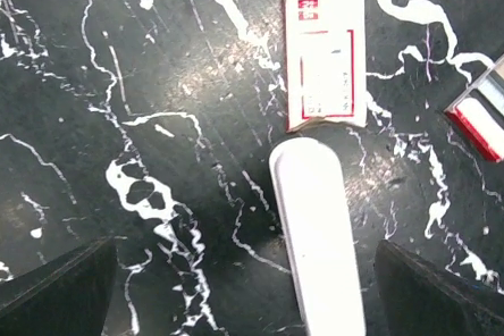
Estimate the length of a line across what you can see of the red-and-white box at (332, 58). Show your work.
True span ≈ 3.8 cm
Edges: (287, 59), (364, 58)
Span in the image = √((364 - 287)² + (59 - 58)²) = 77 px
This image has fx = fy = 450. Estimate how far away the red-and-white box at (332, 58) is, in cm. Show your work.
Distance = focal length · true span / span in the image = 450 · 3.8 / 77 = 22.2 cm
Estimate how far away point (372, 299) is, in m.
0.25
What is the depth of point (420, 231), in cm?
24.5
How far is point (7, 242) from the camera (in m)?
0.24
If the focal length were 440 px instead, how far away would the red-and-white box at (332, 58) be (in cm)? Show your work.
Distance = focal length · true span / span in the image = 440 · 3.8 / 77 = 21.7 cm
